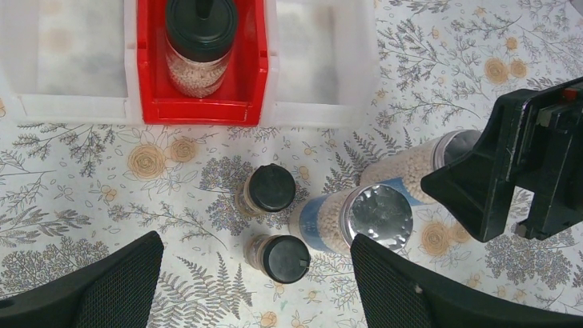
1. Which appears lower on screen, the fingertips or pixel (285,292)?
Pixel (285,292)
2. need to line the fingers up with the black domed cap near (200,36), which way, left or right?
Left
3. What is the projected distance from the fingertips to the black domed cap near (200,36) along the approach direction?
20.4 cm
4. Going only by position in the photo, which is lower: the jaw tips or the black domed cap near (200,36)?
The jaw tips
